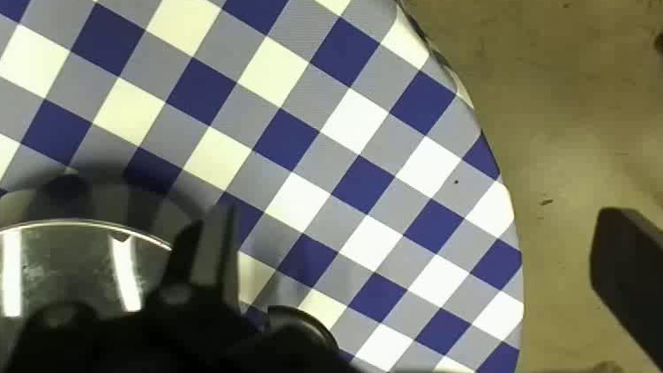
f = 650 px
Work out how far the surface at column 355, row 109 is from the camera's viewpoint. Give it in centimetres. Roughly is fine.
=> ~53 cm
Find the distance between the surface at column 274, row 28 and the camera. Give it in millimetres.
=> ~487 mm
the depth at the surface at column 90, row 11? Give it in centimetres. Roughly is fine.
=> ~46 cm
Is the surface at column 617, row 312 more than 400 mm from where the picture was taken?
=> No
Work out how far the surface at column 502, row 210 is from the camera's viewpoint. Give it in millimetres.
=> ~593 mm
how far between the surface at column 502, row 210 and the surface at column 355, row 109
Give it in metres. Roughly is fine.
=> ~0.17 m
